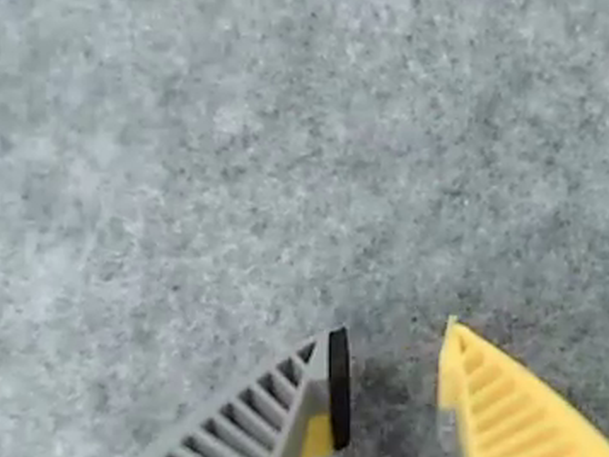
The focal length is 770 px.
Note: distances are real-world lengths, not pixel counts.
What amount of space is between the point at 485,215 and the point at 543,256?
0.037 feet

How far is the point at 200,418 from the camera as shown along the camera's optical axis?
103 millimetres

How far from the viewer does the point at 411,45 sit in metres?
0.12

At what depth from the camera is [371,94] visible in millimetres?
126

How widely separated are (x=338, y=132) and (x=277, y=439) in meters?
0.05

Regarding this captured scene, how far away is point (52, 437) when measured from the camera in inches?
5.09

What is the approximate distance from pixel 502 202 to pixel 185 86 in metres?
0.06

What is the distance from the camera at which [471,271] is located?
4.82 inches

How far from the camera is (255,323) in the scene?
12.6 cm

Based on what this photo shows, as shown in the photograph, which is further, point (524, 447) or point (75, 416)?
point (75, 416)

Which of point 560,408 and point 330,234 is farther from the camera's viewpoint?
point 330,234

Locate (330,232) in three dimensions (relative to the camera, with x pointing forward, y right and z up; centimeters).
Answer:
(12.5, 0.4, -0.1)

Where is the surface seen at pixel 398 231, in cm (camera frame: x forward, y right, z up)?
(12.4, 1.5, 0.0)

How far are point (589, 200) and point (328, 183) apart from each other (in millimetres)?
42

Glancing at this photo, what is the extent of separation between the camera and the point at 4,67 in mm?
135

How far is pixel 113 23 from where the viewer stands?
0.13 m

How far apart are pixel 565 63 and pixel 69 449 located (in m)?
0.10

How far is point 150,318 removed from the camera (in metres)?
0.13

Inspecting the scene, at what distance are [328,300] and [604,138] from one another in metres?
0.05

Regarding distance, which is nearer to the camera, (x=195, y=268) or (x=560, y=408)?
(x=560, y=408)

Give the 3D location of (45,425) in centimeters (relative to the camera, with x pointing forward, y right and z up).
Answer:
(13.0, -4.1, -3.2)
